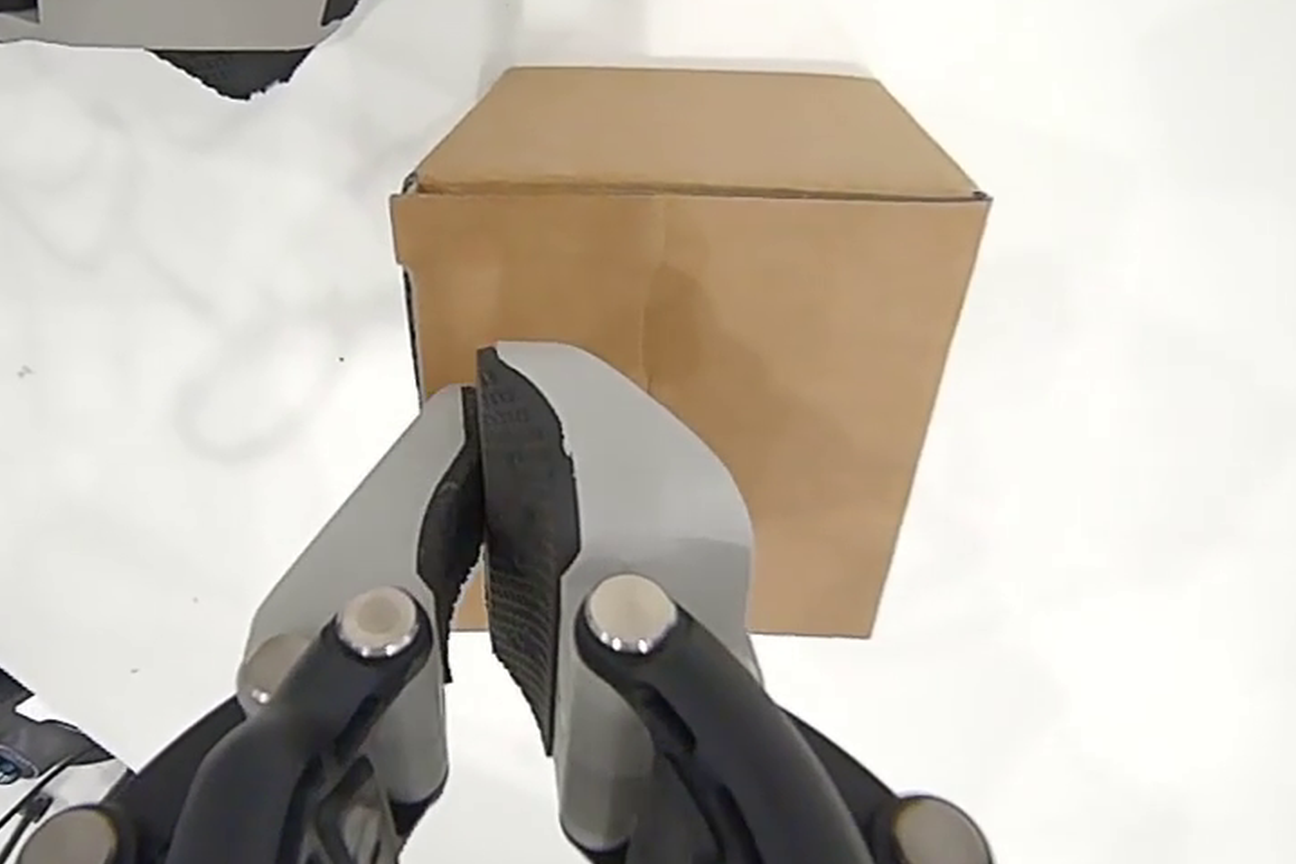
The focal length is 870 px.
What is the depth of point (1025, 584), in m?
0.246
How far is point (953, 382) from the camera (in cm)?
21.9
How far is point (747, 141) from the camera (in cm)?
13.7
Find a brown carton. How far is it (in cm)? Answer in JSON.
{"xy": [761, 248], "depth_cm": 11.8}
